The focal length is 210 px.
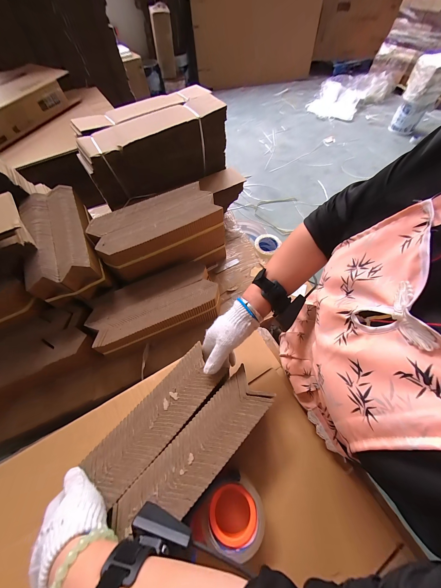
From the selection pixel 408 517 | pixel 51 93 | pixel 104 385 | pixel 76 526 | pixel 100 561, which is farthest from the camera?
pixel 51 93

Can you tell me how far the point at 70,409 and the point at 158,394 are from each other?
38.4 cm

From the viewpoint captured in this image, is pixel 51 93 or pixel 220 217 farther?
pixel 51 93

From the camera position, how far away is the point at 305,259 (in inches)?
14.27

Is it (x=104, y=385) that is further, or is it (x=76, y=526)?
(x=104, y=385)

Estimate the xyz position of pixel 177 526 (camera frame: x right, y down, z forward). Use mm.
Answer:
(-48, 260, 236)

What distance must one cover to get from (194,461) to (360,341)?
11.05 inches

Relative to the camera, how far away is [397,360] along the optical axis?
0.630 ft

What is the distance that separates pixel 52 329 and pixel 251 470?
1.845 ft

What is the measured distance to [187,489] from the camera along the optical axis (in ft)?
0.962

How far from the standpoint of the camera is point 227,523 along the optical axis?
36.0 cm

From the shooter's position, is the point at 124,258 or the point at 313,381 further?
the point at 124,258

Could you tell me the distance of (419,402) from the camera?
0.171 metres

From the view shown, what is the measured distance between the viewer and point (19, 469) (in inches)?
16.57

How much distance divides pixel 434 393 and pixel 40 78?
1916 mm

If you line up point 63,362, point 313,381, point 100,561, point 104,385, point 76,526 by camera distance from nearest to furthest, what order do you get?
point 100,561
point 76,526
point 313,381
point 63,362
point 104,385

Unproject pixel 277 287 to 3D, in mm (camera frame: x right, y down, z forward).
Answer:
(96, -11, 356)

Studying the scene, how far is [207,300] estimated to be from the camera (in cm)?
56.9

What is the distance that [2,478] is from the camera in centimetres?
41.9

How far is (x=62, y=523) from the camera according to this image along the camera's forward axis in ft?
0.747

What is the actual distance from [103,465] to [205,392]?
173 millimetres

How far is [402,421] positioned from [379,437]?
0.091ft

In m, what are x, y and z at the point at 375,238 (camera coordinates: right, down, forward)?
(0.186, -0.067, 0.254)
